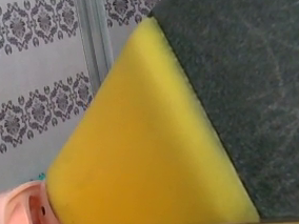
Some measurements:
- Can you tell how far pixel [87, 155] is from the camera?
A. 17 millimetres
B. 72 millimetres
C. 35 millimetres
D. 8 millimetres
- B
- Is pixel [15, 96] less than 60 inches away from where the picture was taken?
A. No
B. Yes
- B
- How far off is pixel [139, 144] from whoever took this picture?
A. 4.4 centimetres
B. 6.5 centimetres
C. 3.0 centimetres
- B
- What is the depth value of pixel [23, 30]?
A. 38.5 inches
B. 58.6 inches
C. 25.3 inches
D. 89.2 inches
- C
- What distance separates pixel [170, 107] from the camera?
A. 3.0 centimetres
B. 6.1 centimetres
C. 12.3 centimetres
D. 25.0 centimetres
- B
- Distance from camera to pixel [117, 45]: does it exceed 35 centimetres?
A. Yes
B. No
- A
